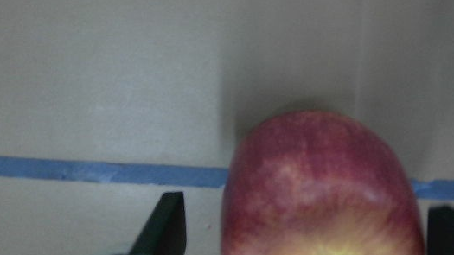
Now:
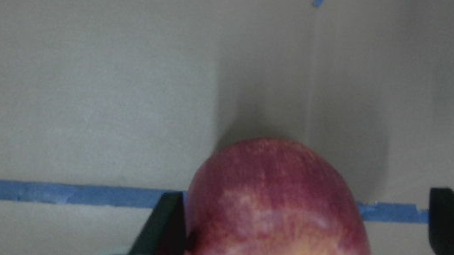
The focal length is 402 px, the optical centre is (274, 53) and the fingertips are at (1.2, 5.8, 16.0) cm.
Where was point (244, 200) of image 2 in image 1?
[284, 170]
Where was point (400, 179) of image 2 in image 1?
out of view
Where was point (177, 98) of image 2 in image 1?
[220, 72]
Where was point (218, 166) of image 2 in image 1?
[258, 137]
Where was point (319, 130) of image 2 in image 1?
[369, 101]
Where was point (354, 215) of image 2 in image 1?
[405, 188]
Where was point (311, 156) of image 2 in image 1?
[358, 126]
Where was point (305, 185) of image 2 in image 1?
[350, 155]
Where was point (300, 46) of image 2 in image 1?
[348, 12]
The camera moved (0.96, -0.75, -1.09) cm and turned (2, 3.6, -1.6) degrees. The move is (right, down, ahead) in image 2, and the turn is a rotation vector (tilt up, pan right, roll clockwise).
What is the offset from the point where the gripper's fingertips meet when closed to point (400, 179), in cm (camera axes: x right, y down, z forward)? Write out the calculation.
Match in image 1: out of view, so can't triangulate
Estimated depth: about 20.0 cm
Right of the camera = (x - centre x) * depth / focal length = (400 - 274) * 20.0 / 402 = 6.3 cm
Down from the camera = (y - centre y) * depth / focal length = (179 - 53) * 20.0 / 402 = 6.3 cm
From the fingertips = (right, down, depth) - fingertips = (6.3, 6.3, 20.0) - (1.2, 5.8, 16.0) = (5.1, 0.5, 4.0) cm
Would closing now pinch that exact spot? no
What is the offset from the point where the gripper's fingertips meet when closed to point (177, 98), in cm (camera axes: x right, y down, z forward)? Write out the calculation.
Match in image 1: (220, 72)
Lens distortion: small
With the camera's turn undone = (220, 72) rotated by (-2, -3.6, 1.6) degrees = (193, 84)
Parallax in x = 193 - 177 = 16 px
Pixels from centre = 193 - 274 = -81 px
Depth = (focal length * move right - pixels from centre * move ahead) / parallax = (402 * 0.96 - (-81) * (-1.09)) / 16 = (385.92 - 88.29) / 16 = 297.63 / 16 = 18.6 cm
Right of the camera = (x - centre x) * depth / focal length = (177 - 274) * 18.6 / 402 = -4.5 cm
Down from the camera = (y - centre y) * depth / focal length = (98 - 53) * 18.6 / 402 = 2.1 cm
From the fingertips = (right, down, depth) - fingertips = (-4.5, 2.1, 18.6) - (1.2, 5.8, 16.0) = (-5.7, -3.7, 2.6) cm
Would closing now pinch that exact spot? no
